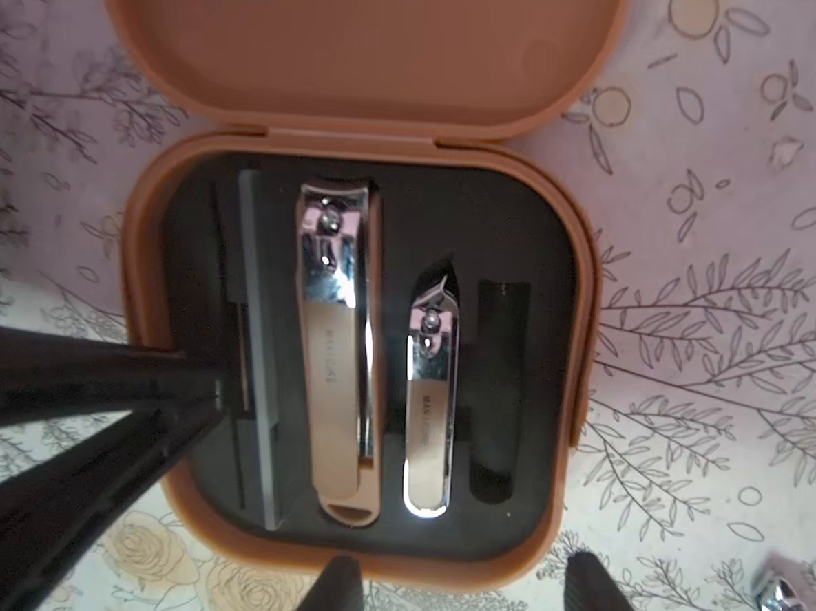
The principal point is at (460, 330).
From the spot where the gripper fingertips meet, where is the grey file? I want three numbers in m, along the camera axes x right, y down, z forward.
(-0.051, -0.045, 0.020)
